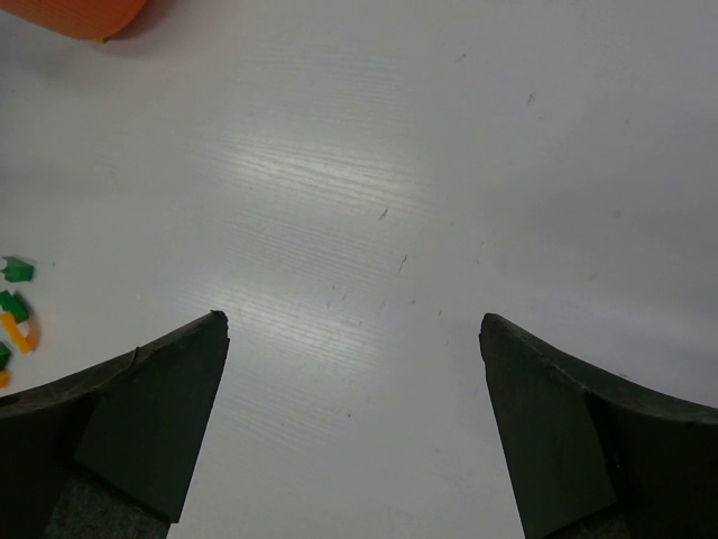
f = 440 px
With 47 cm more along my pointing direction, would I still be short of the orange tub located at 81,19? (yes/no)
no
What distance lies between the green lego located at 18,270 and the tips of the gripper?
0.427 m
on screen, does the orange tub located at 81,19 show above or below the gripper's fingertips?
above
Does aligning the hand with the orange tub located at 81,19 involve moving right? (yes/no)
no
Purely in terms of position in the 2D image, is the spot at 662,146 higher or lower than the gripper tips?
higher
